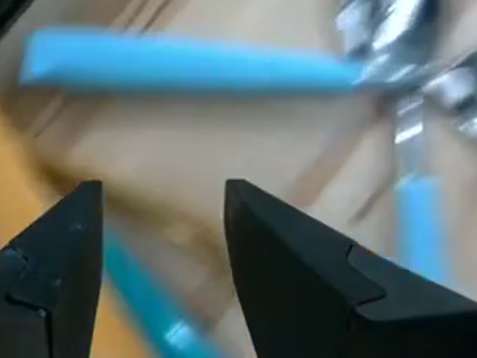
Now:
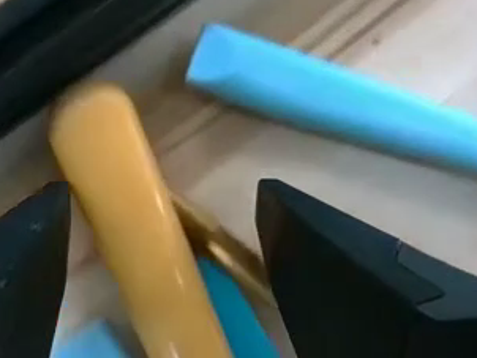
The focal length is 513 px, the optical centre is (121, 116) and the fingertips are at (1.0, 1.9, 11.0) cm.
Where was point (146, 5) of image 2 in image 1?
out of view
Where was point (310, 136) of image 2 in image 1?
[145, 99]
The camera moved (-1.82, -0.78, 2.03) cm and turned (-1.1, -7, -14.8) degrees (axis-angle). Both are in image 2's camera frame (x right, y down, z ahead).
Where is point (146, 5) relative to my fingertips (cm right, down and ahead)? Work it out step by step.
In image 1: out of view, so can't triangulate
Estimated depth ≈ 10.8 cm
Right of the camera = (x - centre x) × depth / focal length = (146 - 121) × 10.8 / 513 = 0.5 cm
Down from the camera = (y - centre y) × depth / focal length = (5 - 116) × 10.8 / 513 = -2.3 cm
From the fingertips = (right, down, depth) - fingertips = (0.5, -2.3, 10.8) - (1.0, 1.9, 11.0) = (-0.5, -4.2, -0.2) cm
Between the fingers? no
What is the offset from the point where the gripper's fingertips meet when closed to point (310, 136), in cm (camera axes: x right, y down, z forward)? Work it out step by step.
In image 1: (145, 99)
Lens distortion: small
Corrected for the turn = (145, 99) rotated by (1.1, 7, 14.8) degrees = (213, 104)
Shift in x = 213 - 310 = -97 px
Pixels from centre = 213 - 121 = 92 px
Depth = (focal length × move right - pixels from centre × move ahead) / shift = (513 × (-1.82) - 92 × 2.03) / (-97) = (-933.66 - 186.76) / (-97) = -1120.42 / (-97) = 11.6 cm
Right of the camera = (x - centre x) × depth / focal length = (310 - 121) × 11.6 / 513 = 4.3 cm
Down from the camera = (y - centre y) × depth / focal length = (136 - 116) × 11.6 / 513 = 0.5 cm
From the fingertips = (right, down, depth) - fingertips = (4.3, 0.5, 11.6) - (1.0, 1.9, 11.0) = (3.3, -1.4, 0.6) cm
Between the fingers? maybe
